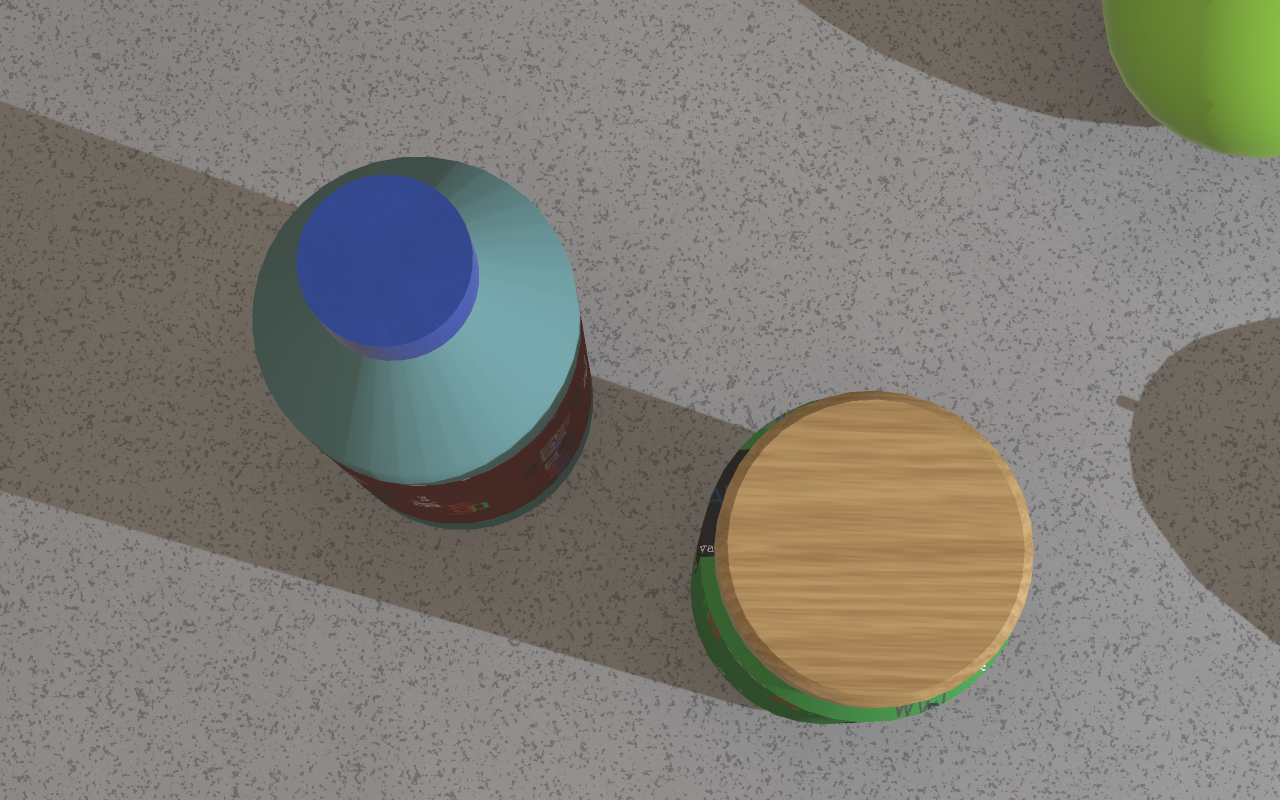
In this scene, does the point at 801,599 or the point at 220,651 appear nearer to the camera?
the point at 801,599

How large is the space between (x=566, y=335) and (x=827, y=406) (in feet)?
0.172

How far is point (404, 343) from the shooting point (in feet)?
1.117

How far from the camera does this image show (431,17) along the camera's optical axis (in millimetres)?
504

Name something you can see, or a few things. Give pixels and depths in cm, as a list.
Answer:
- bottle (428,340): 34.5 cm

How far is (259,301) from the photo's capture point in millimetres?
385

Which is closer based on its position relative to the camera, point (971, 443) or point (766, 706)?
point (971, 443)

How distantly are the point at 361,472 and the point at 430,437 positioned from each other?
0.026 m

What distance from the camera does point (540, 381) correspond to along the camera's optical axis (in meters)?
0.380

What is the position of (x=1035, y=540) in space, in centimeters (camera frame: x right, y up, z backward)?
(9.4, -3.4, -48.2)

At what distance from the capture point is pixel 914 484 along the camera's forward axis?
1.200ft

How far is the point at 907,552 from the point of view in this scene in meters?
0.364

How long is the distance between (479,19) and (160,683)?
0.590ft

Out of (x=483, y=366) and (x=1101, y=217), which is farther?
(x=1101, y=217)

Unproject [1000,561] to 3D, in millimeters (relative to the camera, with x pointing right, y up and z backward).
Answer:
(65, -29, -363)

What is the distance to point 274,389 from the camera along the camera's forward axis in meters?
0.383

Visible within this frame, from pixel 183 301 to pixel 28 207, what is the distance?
0.046 meters

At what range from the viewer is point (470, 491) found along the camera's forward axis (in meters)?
0.414
